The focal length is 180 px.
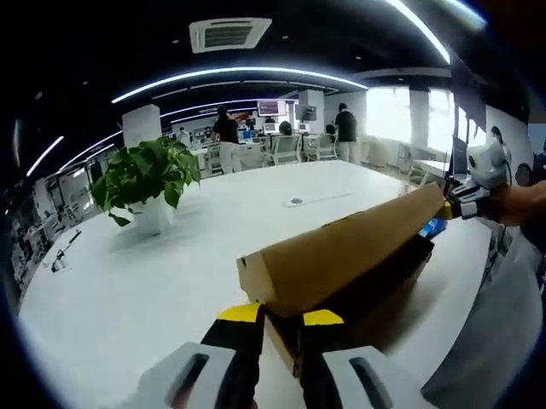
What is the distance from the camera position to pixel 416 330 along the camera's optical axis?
0.183 meters

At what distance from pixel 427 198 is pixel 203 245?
1.529 feet

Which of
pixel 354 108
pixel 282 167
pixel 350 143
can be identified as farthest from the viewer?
pixel 354 108

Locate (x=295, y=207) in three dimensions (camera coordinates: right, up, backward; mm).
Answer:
(46, 47, -577)

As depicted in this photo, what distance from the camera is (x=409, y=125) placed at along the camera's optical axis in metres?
3.228

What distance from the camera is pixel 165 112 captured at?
4.251m

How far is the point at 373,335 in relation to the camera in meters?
0.199

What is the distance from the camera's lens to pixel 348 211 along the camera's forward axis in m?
0.534

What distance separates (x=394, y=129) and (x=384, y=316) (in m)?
5.153

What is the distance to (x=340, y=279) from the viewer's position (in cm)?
9.6

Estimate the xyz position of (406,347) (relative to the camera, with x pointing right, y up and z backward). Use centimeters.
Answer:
(18.3, -18.3, -16.5)

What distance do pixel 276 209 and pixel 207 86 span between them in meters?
5.162

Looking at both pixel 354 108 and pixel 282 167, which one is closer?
pixel 282 167

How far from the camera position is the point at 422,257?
0.213m

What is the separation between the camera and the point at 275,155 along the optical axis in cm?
264.9

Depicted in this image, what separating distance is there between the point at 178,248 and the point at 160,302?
0.571 feet

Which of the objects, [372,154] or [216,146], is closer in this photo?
[216,146]

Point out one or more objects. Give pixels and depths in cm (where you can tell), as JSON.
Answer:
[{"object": "potted plant", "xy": [149, 183], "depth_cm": 36.6}, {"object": "white table", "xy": [128, 290]}, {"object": "box", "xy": [388, 285]}, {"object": "brown cardboard shoe-box lid", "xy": [341, 251], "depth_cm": 10.3}]
